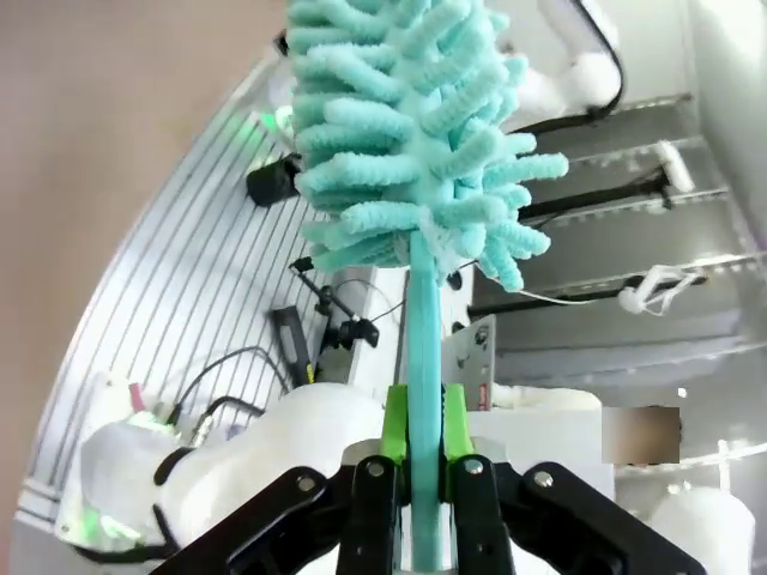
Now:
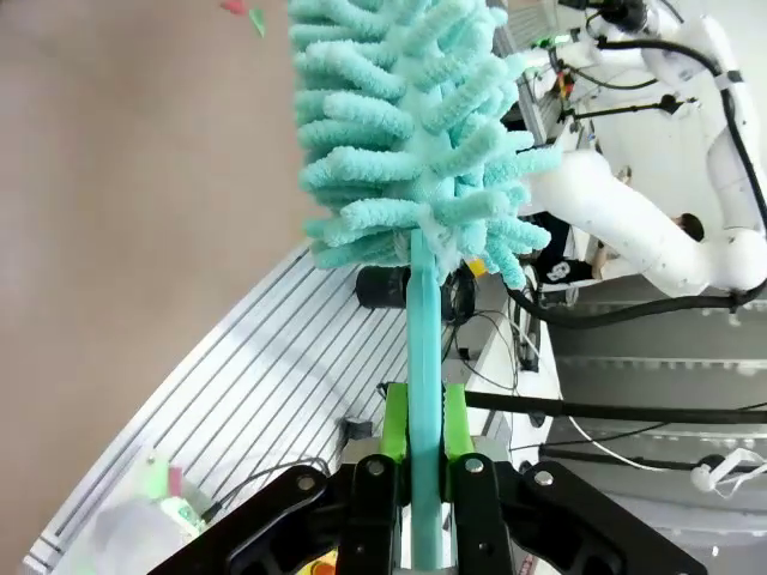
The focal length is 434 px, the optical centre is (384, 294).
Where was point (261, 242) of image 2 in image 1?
[151, 155]
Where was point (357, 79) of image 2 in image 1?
moved
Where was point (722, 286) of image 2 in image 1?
[578, 107]
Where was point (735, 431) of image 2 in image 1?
[659, 265]
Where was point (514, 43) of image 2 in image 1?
out of view
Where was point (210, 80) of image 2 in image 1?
[81, 39]
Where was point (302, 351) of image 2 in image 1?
[214, 257]
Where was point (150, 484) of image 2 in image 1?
[116, 406]
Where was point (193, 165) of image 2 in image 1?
[83, 107]
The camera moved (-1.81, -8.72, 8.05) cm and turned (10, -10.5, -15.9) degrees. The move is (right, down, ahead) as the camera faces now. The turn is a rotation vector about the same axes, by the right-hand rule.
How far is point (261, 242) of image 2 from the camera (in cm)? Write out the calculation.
In image 1: (151, 155)
Lens distortion: too large to triangulate
Estimated depth ≈ 44.0 cm
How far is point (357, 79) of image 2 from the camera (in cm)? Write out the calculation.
In image 1: it moved, so can't triangulate
Estimated depth ≈ 11.1 cm
